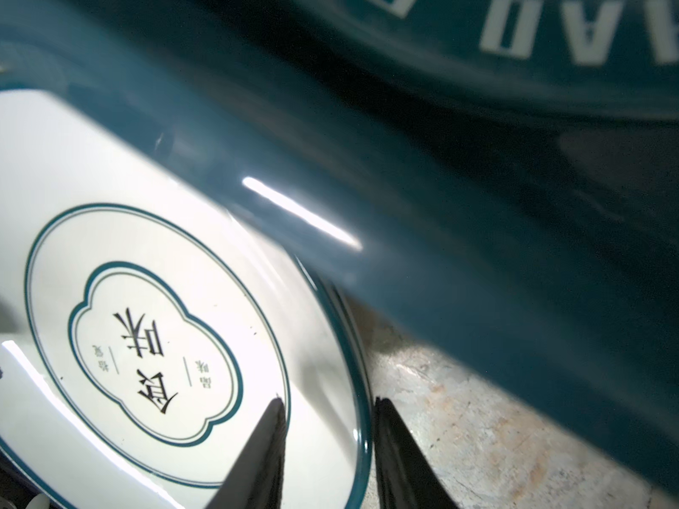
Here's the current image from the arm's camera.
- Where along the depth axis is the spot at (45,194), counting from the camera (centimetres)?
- Roughly 10.0 centimetres.
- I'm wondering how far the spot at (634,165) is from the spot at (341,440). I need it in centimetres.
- roughly 11.8 centimetres
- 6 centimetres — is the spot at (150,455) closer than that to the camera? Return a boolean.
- False
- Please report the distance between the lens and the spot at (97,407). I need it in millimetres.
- 141 millimetres.
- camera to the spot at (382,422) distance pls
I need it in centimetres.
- Its depth is about 7.8 centimetres.
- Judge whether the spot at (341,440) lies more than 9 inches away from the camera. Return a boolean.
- False
